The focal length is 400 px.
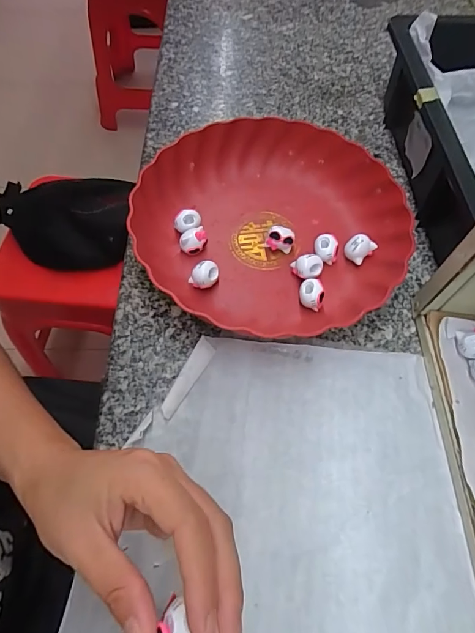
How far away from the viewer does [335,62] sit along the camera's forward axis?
0.551 metres

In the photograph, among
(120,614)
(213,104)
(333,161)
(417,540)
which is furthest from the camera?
(213,104)

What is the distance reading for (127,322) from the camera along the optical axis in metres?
0.344

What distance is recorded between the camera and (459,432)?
11.66 inches

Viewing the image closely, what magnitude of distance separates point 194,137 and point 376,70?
0.324 m

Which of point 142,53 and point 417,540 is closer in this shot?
point 417,540

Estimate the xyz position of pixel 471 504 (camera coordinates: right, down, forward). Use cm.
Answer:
(15.6, 12.5, 27.8)

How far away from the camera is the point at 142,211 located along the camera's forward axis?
1.154 ft

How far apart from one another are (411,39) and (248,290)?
350 millimetres

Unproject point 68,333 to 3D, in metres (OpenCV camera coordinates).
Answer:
(-0.487, 0.045, 1.142)

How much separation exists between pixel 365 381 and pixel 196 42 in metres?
0.545

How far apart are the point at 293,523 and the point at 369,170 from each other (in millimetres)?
319

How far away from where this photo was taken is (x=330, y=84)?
0.522m

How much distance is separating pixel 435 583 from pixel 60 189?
26.26 inches

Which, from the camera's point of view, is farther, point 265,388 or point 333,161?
point 333,161

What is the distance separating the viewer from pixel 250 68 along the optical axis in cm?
53.6

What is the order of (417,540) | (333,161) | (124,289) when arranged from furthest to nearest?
(333,161) → (124,289) → (417,540)

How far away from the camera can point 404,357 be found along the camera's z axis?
331 millimetres

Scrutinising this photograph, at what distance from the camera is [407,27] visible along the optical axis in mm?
429

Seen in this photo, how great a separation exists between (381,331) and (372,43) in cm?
48.8

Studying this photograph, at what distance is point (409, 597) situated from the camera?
26.1 cm

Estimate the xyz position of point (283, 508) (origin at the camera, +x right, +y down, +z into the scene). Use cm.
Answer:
(3.1, 13.0, 28.1)

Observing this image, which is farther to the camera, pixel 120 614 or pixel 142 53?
pixel 142 53
